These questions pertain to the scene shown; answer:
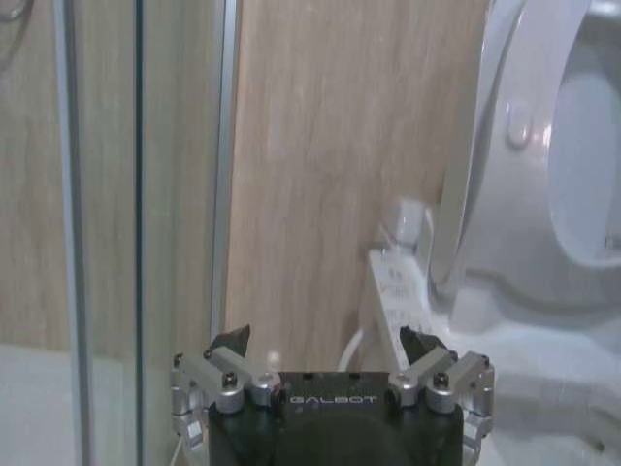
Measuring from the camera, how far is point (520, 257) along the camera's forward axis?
18.03 inches

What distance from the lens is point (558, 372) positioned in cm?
49.3

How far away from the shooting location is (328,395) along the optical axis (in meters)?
0.138

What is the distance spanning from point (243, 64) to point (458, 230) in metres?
0.571

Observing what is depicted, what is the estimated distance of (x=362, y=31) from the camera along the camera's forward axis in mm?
741

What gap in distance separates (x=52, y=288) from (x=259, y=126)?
606 mm

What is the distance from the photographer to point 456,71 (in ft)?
2.519

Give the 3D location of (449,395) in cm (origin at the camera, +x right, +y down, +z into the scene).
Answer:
(5.6, 4.9, 12.9)

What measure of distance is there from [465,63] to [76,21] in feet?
2.529

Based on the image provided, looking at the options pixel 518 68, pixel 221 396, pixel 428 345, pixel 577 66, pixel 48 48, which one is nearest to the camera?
pixel 221 396

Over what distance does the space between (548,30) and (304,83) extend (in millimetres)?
485

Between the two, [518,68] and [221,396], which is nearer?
[221,396]

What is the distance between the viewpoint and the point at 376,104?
77.0cm

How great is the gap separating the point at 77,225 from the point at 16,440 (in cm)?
56.7

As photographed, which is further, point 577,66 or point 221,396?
point 577,66

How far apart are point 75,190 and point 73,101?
68 millimetres

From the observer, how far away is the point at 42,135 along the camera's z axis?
0.748 metres

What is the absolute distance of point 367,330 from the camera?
60.7 centimetres

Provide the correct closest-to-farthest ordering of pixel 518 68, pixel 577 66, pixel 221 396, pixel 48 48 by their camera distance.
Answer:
pixel 221 396 < pixel 518 68 < pixel 577 66 < pixel 48 48

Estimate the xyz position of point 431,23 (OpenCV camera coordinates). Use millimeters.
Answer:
(279, -378, 743)

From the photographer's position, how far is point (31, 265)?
2.570 ft

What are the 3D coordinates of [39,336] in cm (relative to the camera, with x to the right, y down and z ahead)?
(-70.2, 19.1, 81.0)

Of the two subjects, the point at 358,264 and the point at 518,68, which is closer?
the point at 518,68
